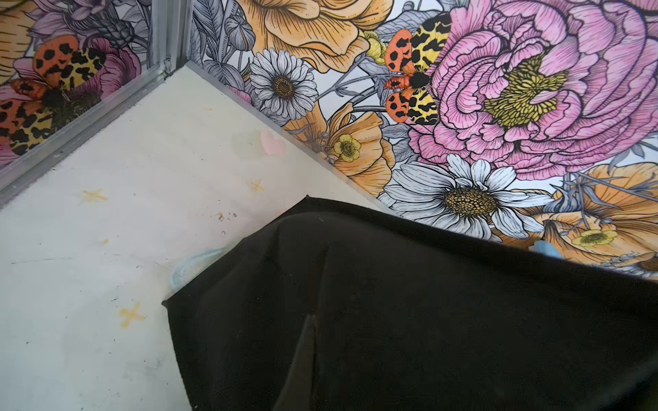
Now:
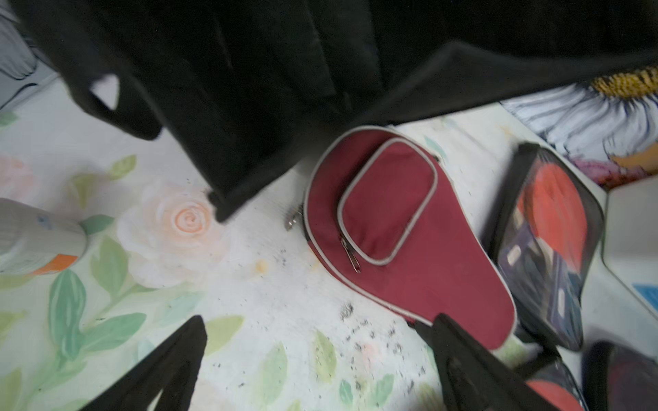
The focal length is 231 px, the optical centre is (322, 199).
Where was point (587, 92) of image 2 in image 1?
[446, 209]
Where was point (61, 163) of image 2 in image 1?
out of view
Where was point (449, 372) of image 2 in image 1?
on the gripper
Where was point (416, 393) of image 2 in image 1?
out of view
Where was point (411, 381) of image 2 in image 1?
out of view
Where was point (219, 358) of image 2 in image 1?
out of view
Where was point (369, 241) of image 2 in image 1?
out of view
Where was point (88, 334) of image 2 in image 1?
out of view
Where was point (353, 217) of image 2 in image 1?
out of view
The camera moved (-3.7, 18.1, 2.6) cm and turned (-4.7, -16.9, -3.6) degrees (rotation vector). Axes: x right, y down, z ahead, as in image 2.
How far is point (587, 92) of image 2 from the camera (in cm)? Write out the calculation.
In image 1: (446, 209)
Lens distortion: small, but non-square pixels can throw off triangulation
Depth by eye: about 41.0 cm
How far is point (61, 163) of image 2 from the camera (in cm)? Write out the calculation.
In image 1: out of view, so can't triangulate
Depth by eye: about 21.3 cm
